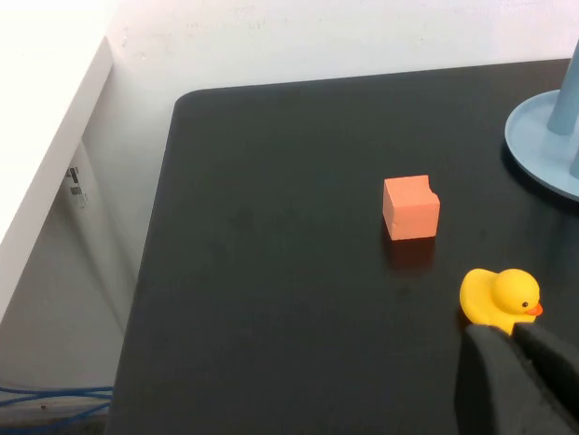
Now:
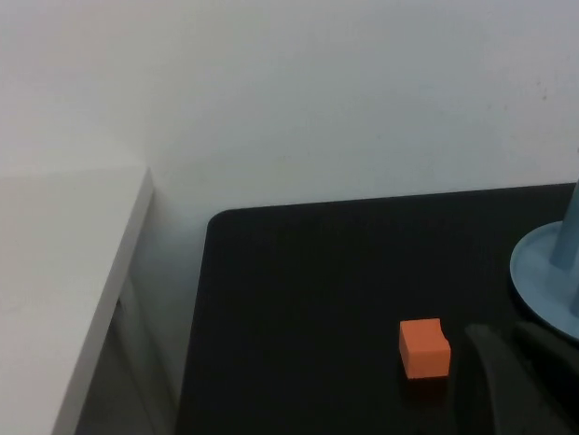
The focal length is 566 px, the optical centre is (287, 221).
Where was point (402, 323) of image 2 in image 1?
[386, 181]
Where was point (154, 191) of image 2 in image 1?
[112, 66]
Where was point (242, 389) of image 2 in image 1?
[209, 254]
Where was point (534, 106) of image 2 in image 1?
out of view
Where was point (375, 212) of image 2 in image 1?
[358, 89]
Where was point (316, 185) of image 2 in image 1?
[294, 60]
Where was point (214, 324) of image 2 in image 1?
[179, 195]
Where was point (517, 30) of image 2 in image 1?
out of view
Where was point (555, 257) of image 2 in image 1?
[554, 121]
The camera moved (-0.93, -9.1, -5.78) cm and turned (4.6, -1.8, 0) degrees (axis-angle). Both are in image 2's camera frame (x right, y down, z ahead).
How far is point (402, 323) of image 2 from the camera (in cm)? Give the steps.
In image 1: (386, 181)
Lens distortion: small
With the camera's turn undone = (386, 181) rotated by (-4.6, 1.8, 0) degrees = (404, 226)
Shift in y = 226 - 323 = -97 px
Pixels from centre = 226 - 221 = 5 px
Depth = (focal length × move down - pixels from centre × move ahead) / shift = (566 × (-9.1) - 5 × (-5.78)) / (-97) = (-5150.6 - (-28.9)) / (-97) = -5121.7 / (-97) = 52.8 cm
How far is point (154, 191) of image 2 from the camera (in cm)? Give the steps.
In image 1: (112, 66)
Lens distortion: small
With the camera's turn undone = (112, 66) rotated by (-4.6, 1.8, 0) degrees = (134, 115)
Shift in y = 115 - 191 = -76 px
Pixels from centre = 115 - 221 = -106 px
Depth = (focal length × move down - pixels from centre × move ahead) / shift = (566 × (-9.1) - (-106) × (-5.78)) / (-76) = (-5150.6 - 612.68) / (-76) = -5763.28 / (-76) = 75.8 cm
